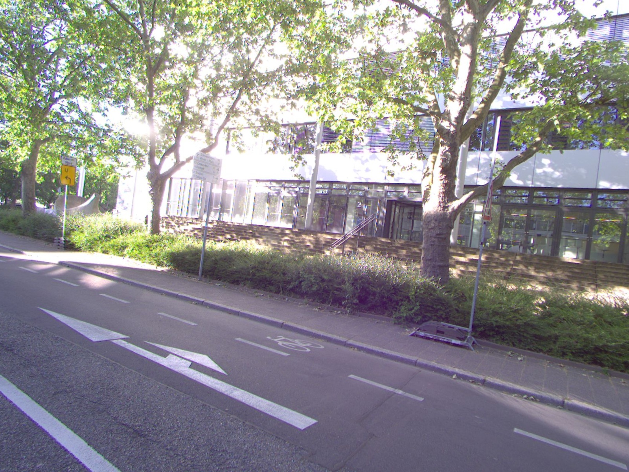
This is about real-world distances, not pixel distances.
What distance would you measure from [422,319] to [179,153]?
11.7 m

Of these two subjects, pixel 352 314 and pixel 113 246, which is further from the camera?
pixel 113 246

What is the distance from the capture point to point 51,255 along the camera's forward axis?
13.1m

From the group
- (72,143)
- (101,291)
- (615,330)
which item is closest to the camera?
(615,330)

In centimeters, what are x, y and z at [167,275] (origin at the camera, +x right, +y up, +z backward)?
(-444, -114, -1172)

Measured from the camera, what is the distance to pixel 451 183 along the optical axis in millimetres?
8641

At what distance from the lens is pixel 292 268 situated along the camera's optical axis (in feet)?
32.4

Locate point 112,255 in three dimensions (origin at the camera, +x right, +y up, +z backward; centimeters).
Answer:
(-729, -69, -1404)

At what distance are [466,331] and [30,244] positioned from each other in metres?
17.1

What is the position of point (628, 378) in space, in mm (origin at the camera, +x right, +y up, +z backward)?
(5049, -2213, -6165)

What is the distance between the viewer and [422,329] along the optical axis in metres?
7.34

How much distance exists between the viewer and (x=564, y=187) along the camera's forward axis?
17825 millimetres

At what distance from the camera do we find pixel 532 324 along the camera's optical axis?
23.8 feet

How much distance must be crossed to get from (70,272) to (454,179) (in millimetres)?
10287

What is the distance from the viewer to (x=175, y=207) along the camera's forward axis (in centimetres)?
3367

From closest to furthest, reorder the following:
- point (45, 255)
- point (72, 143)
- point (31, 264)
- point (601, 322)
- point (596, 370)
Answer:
point (596, 370) → point (601, 322) → point (31, 264) → point (45, 255) → point (72, 143)

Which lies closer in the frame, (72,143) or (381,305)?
(381,305)

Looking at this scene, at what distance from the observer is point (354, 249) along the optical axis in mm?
17260

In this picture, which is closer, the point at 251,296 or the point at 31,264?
the point at 251,296

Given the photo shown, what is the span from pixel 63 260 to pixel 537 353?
520 inches

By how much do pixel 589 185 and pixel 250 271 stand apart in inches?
624

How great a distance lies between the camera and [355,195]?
2464cm

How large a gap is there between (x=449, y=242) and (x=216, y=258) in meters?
6.76
